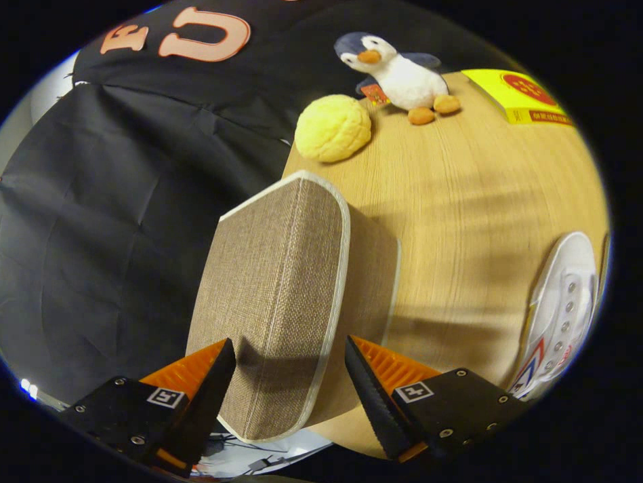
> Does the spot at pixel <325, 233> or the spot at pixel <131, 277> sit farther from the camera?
the spot at pixel <131, 277>
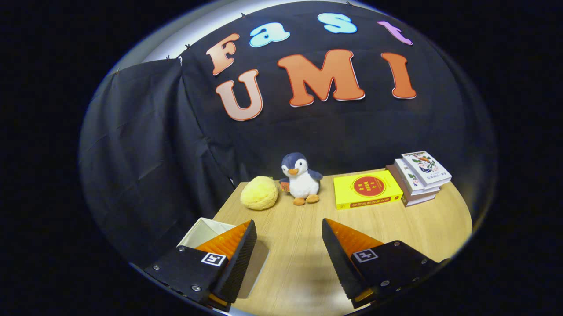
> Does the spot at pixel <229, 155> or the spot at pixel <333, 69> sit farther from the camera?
the spot at pixel <229, 155>
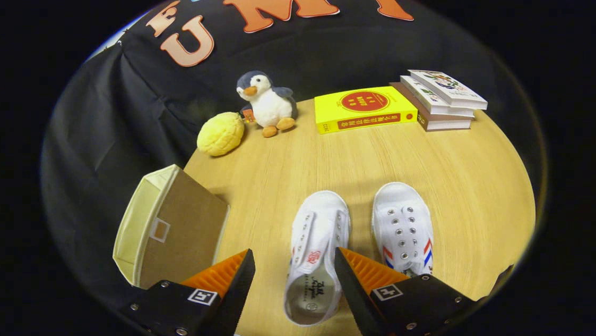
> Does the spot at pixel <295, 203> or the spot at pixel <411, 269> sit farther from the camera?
the spot at pixel <295, 203>
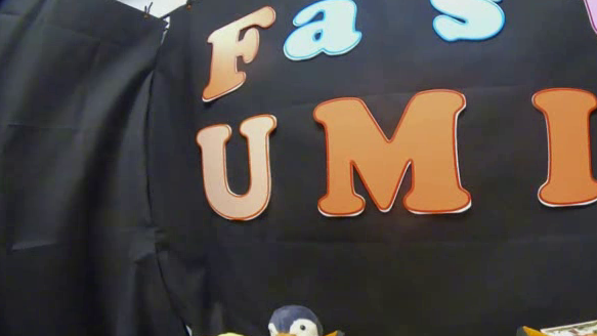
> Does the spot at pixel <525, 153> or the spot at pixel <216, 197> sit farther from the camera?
the spot at pixel <216, 197>
